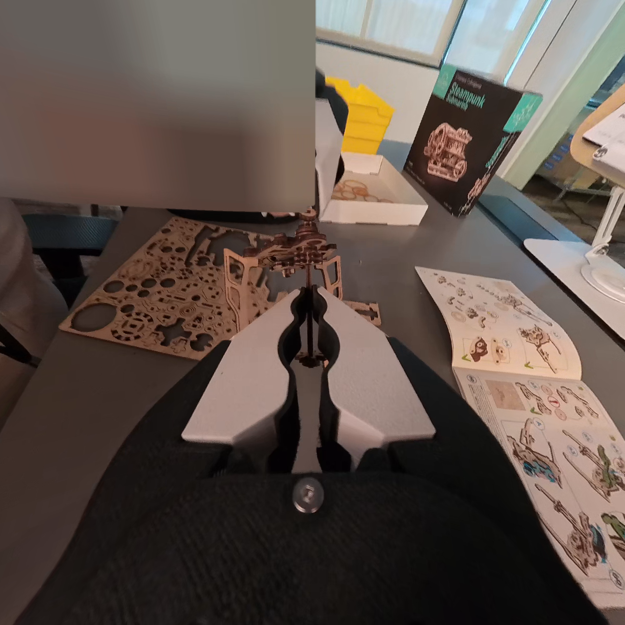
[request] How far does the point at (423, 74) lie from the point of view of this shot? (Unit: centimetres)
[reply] 238.8
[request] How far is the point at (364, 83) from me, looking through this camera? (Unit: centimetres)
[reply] 237.1
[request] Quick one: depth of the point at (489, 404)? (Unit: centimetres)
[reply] 22.9
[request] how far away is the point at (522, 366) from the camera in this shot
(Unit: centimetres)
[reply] 25.9
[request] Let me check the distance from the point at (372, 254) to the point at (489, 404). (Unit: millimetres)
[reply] 211
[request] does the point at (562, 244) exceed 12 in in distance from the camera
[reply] yes
